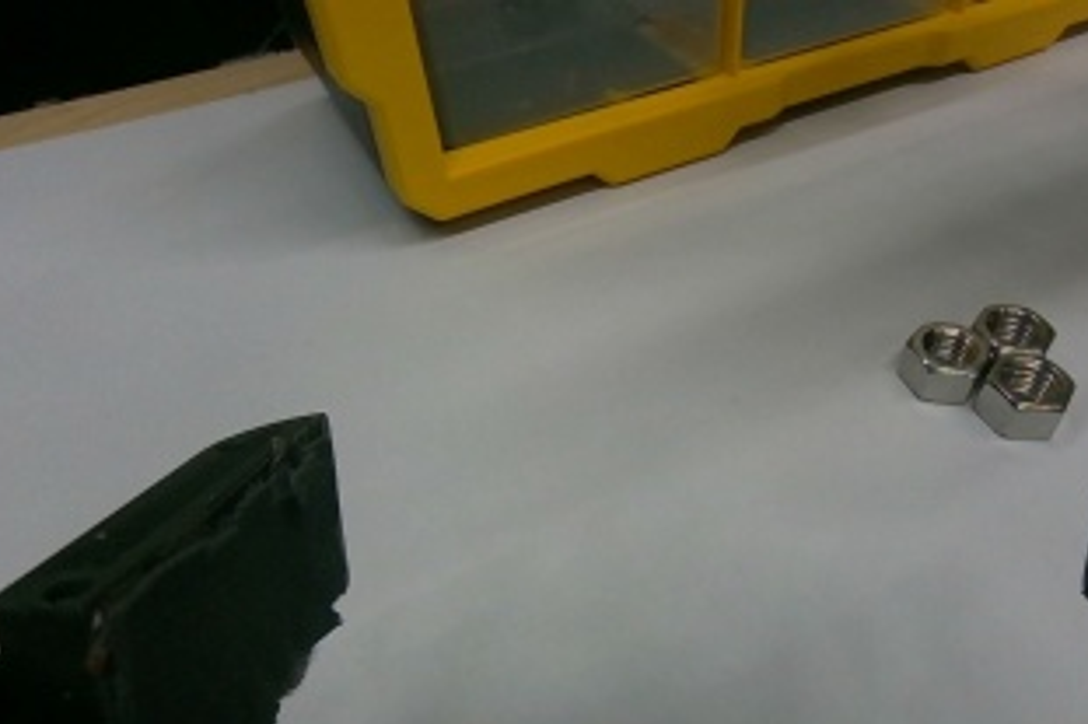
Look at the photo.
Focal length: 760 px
The steel nut located at (946, 358) — how wide is it in reality (cm)? Leave out the unit.
2.0
